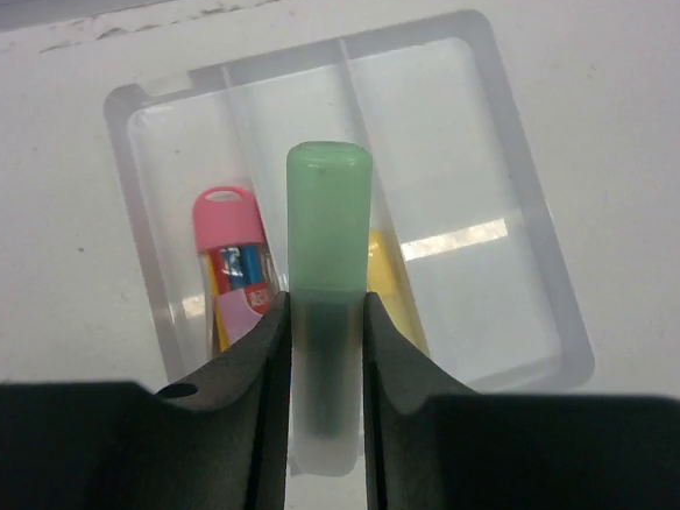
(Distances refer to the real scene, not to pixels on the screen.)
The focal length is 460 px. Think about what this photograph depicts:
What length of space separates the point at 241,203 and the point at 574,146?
0.802 ft

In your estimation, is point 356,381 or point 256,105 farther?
point 256,105

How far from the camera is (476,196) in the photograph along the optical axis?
12.56 inches

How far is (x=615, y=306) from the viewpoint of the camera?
32.0 cm

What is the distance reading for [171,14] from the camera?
12.74 inches

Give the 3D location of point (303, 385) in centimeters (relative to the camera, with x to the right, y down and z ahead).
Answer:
(-1.3, 4.5, 15.7)

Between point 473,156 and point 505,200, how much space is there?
0.04m

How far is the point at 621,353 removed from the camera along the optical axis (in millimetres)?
318

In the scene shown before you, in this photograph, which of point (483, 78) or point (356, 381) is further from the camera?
point (483, 78)

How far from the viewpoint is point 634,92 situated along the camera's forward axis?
0.33 meters

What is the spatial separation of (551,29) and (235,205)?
0.887ft

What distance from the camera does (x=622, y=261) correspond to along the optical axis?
323 mm

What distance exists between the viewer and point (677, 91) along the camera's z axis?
0.34 metres

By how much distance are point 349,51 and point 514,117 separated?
127 millimetres

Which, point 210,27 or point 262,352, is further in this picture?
point 210,27

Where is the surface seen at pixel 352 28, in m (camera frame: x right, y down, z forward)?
(0.009, -0.159, 0.315)

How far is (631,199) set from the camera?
327 millimetres
